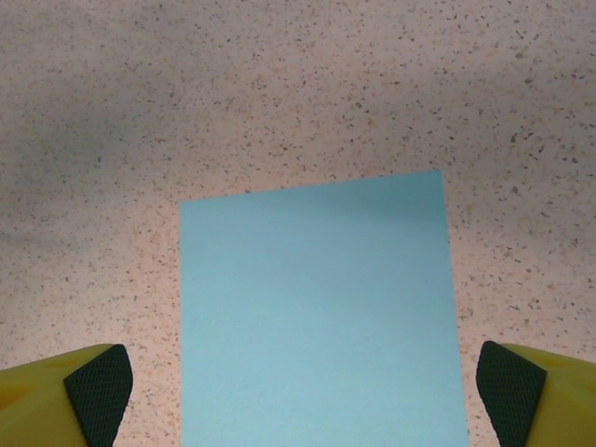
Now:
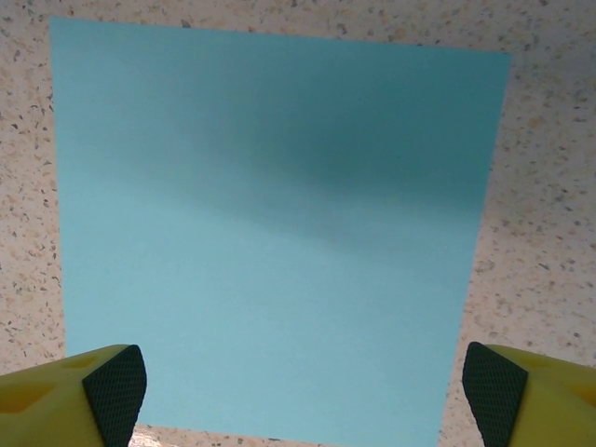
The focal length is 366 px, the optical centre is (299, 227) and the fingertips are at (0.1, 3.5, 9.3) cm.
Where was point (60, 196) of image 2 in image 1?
[180, 300]
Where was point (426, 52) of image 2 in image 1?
[386, 179]
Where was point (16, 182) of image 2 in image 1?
[158, 294]
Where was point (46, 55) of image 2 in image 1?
[177, 221]
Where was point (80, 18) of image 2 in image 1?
[194, 199]
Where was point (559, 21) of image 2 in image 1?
[465, 146]
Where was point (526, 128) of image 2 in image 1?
[465, 211]
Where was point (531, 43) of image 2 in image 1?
[451, 161]
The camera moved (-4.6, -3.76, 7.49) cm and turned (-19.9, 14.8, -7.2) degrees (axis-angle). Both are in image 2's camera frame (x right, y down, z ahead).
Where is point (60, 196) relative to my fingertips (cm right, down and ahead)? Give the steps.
Match in image 1: (180, 300)
Lens distortion: small
With the camera's turn undone = (180, 300) rotated by (19.9, -14.8, 7.2) degrees = (62, 148)
Parallax in y = 148 - 196 = -48 px
Pixels from centre = 148 - 227 = -79 px
Depth = (focal length * move down - pixels from centre * move ahead) / parallax = (366 * (-3.76) - (-79) * 7.49) / (-48) = (-1376.16 - (-591.71)) / (-48) = -784.45 / (-48) = 16.3 cm
Right of the camera: about -10.8 cm
Down from the camera: about -1.4 cm
From the fingertips = (right, down, depth) - fingertips = (-10.8, -1.4, 16.3) - (0.1, 3.5, 9.3) = (-10.9, -4.9, 7.0) cm
Is that point where the fingertips would close? no
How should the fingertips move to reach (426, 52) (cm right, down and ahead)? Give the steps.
Match in image 1: (386, 179)
Lens distortion: small
With the camera's turn undone = (386, 179) rotated by (19.9, -14.8, 7.2) degrees = (307, 48)
Parallax in x = 307 - 426 = -119 px
Pixels from centre = 307 - 299 = 8 px
Depth = (focal length * move right - pixels from centre * move ahead) / parallax = (366 * (-4.6) - 8 * 7.49) / (-119) = (-1683.6 - 59.92) / (-119) = -1743.52 / (-119) = 14.7 cm
Right of the camera = (x - centre x) * depth / focal length = (426 - 299) * 14.7 / 366 = 5.1 cm
Down from the camera = (y - centre y) * depth / focal length = (52 - 227) * 14.7 / 366 = -7.0 cm
From the fingertips = (right, down, depth) - fingertips = (5.1, -7.0, 14.7) - (0.1, 3.5, 9.3) = (5.0, -10.5, 5.4) cm
Is that point where the fingertips would close? no
